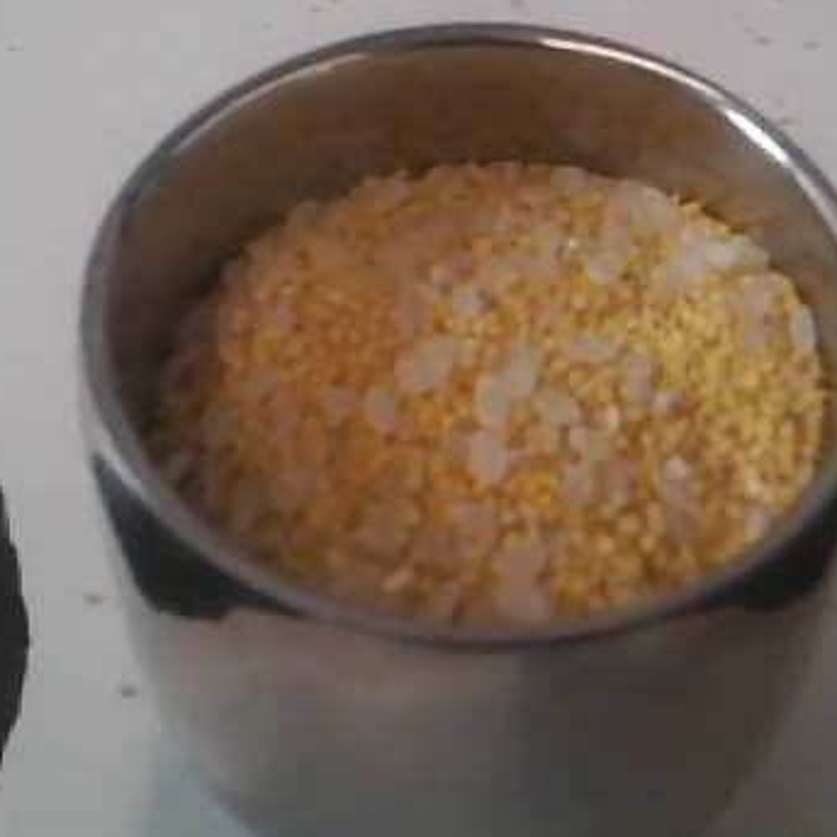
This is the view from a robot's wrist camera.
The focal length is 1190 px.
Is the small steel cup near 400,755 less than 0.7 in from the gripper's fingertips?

no

